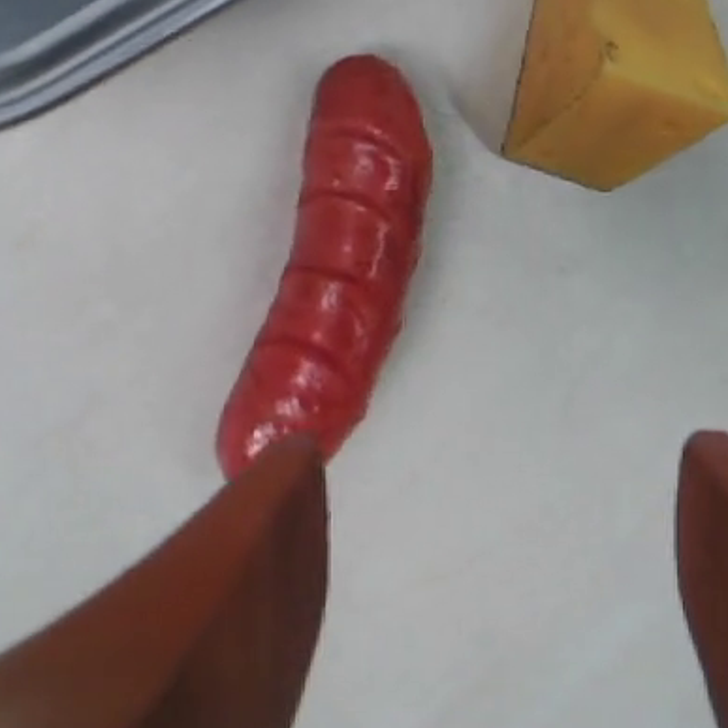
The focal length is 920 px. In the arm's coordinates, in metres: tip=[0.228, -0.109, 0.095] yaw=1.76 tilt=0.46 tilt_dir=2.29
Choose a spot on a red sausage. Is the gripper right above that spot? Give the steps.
Red sausage: pixel (339, 262)
Going straight down, the gripper lands at: (357, 373)
Gap right in the picture ~ -0.002 m
Gap up in the picture ~ 0.022 m
Picture right, in the arm's axes = (cos(yaw), sin(yaw)) = (cos(1.76), sin(1.76)) = (-0.188, 0.982)
Picture up, in the arm's axes = (-sin(yaw), cos(yaw)) = (-0.982, -0.188)
Move = gap right * picture right + gap up * picture up = -0.002 * (-0.188, 0.982) + 0.022 * (-0.982, -0.188) = (-0.021, -0.006) m
Target = tip + move = (0.228, -0.109) + (-0.021, -0.006) = (0.207, -0.115) m
Length of the move = sqrt((-0.021)**2 + (-0.006)**2) = 0.022 m
Lined up (within 0.02 m)? 0.022 >= 0.02, so no
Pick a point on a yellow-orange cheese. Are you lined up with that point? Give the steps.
Yellow-orange cheese: pixel (617, 38)
Going straight down, the gripper lands at: (357, 373)
Gap right in the picture ~ 0.055 m
Gap up in the picture ~ 0.067 m
Picture right, in the arm's axes = (cos(yaw), sin(yaw)) = (cos(1.76), sin(1.76)) = (-0.188, 0.982)
Picture up, in the arm's axes = (-sin(yaw), cos(yaw)) = (-0.982, -0.188)
Move = gap right * picture right + gap up * picture up = 0.055 * (-0.188, 0.982) + 0.067 * (-0.982, -0.188) = (-0.076, 0.041) m
Target = tip + move = (0.228, -0.109) + (-0.076, 0.041) = (0.152, -0.068) m
Length of the move = sqrt((-0.076)**2 + 0.041**2) = 0.086 m
Lined up (within 0.02 m)? 0.086 >= 0.02, so no
